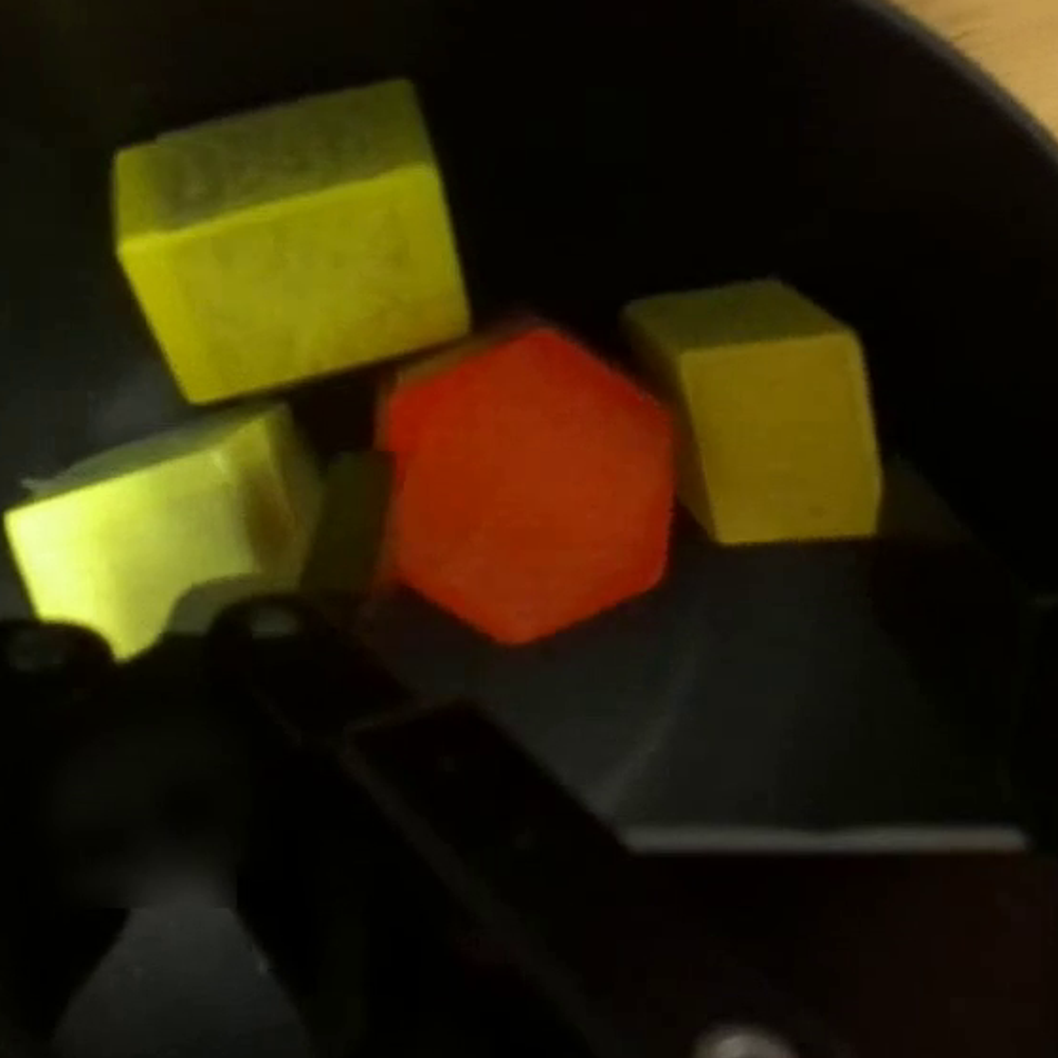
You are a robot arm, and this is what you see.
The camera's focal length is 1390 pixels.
the pale yellow block located at (746,351) width - 2 cm
distance camera to the red many-sided block located at (526,437) - 16 cm
the pale yellow block located at (746,351) z-depth - 16 cm
